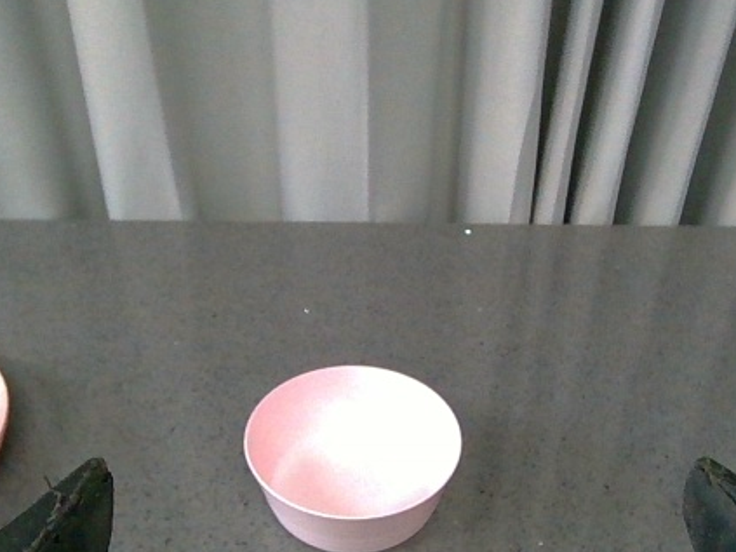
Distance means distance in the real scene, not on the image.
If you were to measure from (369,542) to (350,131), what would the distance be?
41.3 centimetres

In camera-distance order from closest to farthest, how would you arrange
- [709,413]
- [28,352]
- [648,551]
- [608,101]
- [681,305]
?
[648,551], [709,413], [28,352], [681,305], [608,101]

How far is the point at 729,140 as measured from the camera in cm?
68.1

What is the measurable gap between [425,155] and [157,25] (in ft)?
0.916

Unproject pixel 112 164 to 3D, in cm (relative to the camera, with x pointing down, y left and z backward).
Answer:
(-11.3, 25.9, -70.0)

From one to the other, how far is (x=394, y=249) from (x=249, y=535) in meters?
0.367

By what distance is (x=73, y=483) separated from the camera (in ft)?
0.287

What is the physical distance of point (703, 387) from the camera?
495mm

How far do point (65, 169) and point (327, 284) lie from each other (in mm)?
336

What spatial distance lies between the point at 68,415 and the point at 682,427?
0.406 m

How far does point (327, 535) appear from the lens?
0.346m

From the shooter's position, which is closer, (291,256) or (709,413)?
(709,413)

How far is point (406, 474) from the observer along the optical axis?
402mm

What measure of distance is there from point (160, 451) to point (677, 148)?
53.3cm

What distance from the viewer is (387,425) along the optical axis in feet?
1.385

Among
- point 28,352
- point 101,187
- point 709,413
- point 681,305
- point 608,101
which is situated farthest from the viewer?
point 101,187

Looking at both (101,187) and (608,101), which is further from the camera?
(101,187)

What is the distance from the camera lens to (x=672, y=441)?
17.47 inches

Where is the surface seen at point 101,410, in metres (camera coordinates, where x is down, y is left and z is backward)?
(0.090, 0.178, -0.452)

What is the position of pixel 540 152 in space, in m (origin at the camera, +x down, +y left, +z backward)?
(-0.117, -0.164, -0.677)

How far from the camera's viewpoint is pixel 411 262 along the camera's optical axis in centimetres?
65.9

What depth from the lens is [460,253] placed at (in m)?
0.677
